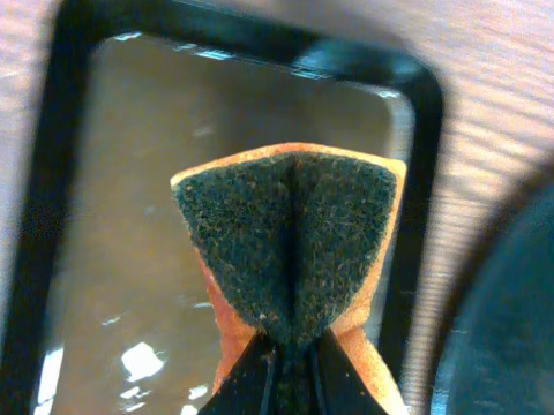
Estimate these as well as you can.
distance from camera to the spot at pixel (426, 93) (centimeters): 19.0
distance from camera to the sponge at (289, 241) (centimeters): 8.9
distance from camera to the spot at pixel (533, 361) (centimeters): 22.9
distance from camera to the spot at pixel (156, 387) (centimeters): 20.3
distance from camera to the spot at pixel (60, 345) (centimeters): 19.5
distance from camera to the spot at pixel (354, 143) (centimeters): 21.3
